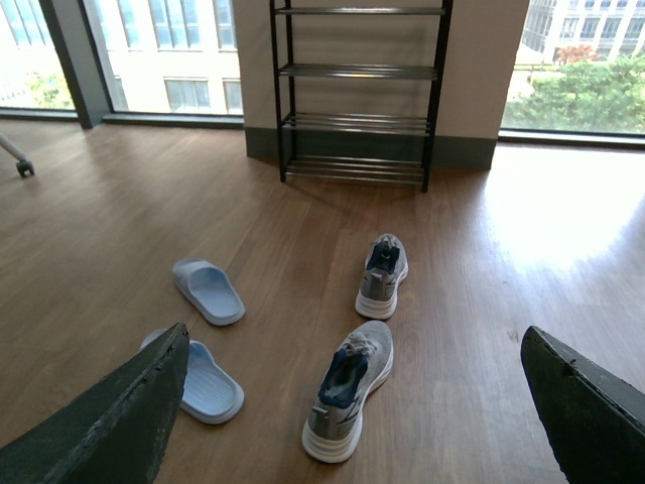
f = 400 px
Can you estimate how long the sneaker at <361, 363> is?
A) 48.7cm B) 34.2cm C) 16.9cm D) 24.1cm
D) 24.1cm
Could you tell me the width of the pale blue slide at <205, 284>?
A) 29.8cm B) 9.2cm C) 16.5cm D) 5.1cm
B) 9.2cm
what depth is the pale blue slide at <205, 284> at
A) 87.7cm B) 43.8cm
A) 87.7cm
